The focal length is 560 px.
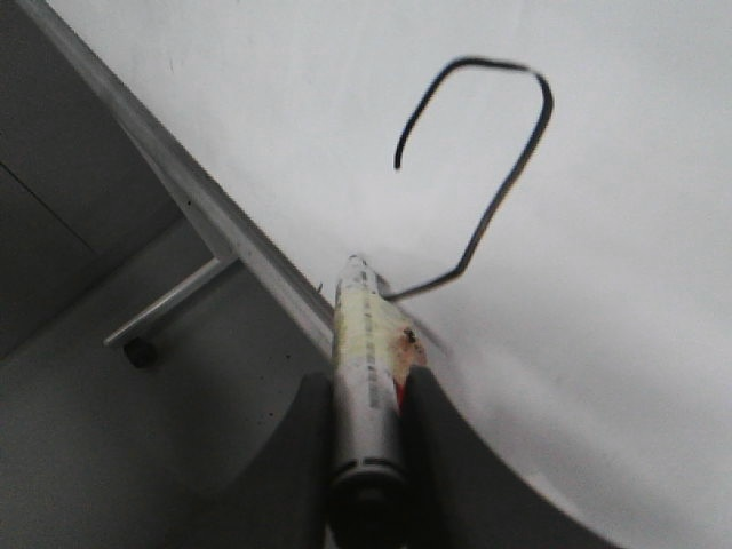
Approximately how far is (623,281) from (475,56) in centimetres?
7.8

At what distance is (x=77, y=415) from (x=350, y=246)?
1.220m

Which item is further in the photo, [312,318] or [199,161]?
[199,161]

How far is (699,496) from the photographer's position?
0.149 metres

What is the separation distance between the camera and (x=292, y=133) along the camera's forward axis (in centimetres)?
23.0

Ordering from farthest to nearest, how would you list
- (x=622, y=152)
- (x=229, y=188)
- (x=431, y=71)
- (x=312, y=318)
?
(x=229, y=188) > (x=312, y=318) > (x=431, y=71) > (x=622, y=152)

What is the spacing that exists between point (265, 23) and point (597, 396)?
185 millimetres

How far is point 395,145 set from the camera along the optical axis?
195mm

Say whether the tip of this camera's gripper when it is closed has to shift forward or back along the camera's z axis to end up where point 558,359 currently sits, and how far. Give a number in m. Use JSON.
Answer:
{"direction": "forward", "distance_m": 0.051}

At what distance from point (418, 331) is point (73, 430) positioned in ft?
4.044

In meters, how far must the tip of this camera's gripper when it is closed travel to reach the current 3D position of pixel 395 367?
0.014

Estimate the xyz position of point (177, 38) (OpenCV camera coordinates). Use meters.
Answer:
(-0.093, -0.109, 0.273)

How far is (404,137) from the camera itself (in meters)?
0.192

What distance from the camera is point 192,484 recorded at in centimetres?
111.3

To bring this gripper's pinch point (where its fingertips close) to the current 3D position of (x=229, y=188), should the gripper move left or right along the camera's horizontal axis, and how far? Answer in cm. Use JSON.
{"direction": "left", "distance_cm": 6.9}

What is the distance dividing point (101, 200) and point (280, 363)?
0.505 meters

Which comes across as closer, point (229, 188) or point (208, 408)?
point (229, 188)

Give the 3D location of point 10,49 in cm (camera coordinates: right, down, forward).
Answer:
(-54.3, -32.1, 85.1)

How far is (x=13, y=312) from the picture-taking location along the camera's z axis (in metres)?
1.217

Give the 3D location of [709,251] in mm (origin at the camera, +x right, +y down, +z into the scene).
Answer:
(82, -3, 136)

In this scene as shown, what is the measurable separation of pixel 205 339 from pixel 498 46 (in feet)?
3.910

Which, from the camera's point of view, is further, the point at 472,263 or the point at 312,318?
the point at 312,318

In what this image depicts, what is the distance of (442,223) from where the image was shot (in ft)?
0.617

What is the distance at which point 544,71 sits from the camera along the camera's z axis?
154mm

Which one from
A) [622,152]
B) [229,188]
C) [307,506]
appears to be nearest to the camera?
[307,506]

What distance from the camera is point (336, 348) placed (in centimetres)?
13.6

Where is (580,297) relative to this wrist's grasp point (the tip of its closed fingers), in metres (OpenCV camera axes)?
(0.059, -0.022, 0.043)
